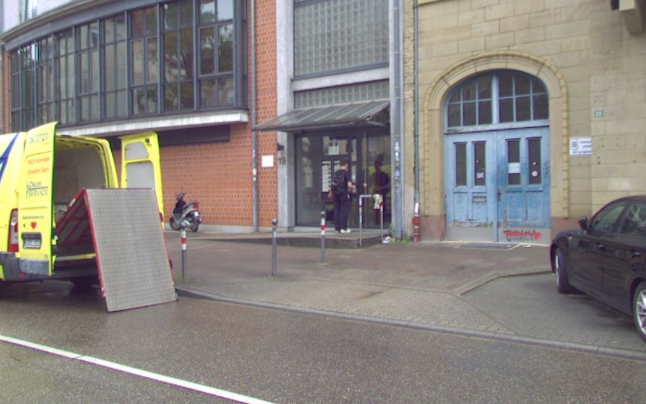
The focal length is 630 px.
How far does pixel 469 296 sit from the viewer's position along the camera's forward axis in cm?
906

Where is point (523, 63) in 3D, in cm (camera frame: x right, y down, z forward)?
(410, -279, 1361)

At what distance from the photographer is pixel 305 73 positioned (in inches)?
670

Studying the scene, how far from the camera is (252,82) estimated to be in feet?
57.0

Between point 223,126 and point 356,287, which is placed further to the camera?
point 223,126

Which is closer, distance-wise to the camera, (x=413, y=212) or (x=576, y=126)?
(x=576, y=126)

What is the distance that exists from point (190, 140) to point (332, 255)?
25.6ft

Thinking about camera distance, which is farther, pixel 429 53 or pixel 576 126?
pixel 429 53

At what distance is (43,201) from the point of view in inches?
317

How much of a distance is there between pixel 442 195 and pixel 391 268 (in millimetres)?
3902

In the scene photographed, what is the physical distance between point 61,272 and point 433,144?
8.77m

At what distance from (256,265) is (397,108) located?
5.48 meters

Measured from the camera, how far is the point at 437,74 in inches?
574

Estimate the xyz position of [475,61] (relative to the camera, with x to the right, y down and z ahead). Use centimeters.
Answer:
(325, -296, 1411)

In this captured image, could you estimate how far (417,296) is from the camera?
8975mm

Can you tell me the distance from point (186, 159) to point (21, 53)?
373 inches

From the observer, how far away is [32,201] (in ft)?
27.0

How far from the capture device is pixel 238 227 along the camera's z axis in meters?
18.0

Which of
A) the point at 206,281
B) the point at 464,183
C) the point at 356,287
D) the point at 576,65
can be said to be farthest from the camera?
the point at 464,183

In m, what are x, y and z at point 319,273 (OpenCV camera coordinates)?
(-0.08, 1.19, 10.96)

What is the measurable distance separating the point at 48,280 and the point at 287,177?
887 cm

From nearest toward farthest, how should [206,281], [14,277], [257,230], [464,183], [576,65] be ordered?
[14,277]
[206,281]
[576,65]
[464,183]
[257,230]

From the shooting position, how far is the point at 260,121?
17425 mm
